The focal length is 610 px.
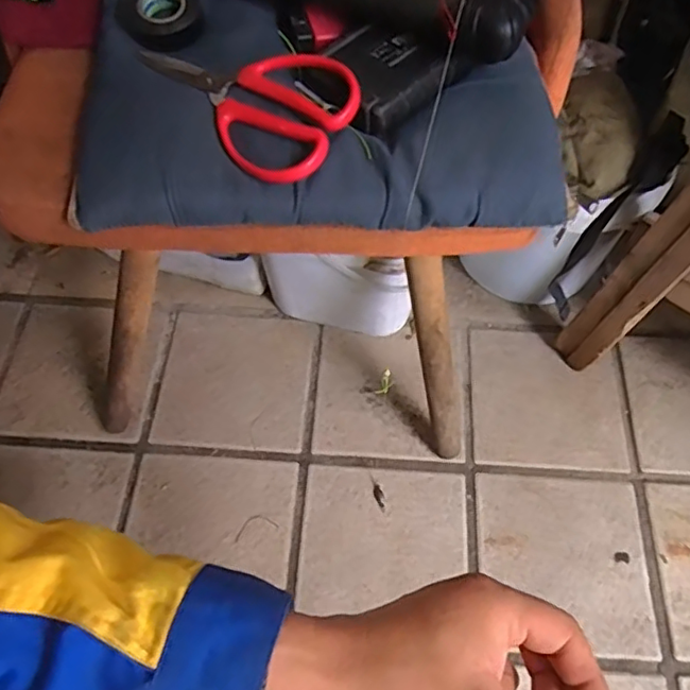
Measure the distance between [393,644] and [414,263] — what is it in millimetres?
385

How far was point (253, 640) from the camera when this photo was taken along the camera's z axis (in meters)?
0.27

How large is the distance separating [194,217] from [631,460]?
2.092 ft

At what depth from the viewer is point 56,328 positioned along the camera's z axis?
881 millimetres

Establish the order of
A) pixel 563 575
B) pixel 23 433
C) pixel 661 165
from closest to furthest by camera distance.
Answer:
1. pixel 661 165
2. pixel 563 575
3. pixel 23 433

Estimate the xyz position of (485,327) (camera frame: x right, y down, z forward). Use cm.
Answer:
(20.5, -2.6, 88.0)

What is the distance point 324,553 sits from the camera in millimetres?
728

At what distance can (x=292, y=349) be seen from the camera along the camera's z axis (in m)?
0.86

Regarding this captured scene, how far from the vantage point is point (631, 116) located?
0.63 metres

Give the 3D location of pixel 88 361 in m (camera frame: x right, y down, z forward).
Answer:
(-0.357, 0.023, 0.857)

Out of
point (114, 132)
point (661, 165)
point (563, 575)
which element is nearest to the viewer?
point (114, 132)

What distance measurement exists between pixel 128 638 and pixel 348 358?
0.61m

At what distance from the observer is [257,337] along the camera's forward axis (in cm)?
87.8

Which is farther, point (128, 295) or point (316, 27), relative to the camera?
point (128, 295)

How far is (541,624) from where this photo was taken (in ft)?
0.99

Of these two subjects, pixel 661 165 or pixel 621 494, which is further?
pixel 621 494

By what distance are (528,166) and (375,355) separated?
447 millimetres

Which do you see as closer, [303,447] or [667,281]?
[667,281]

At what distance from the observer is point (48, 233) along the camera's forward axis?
18.16 inches

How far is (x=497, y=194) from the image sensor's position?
0.43m

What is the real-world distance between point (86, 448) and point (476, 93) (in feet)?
2.09

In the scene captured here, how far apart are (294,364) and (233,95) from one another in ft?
1.47

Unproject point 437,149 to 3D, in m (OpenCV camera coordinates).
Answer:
(0.066, -0.140, 0.430)
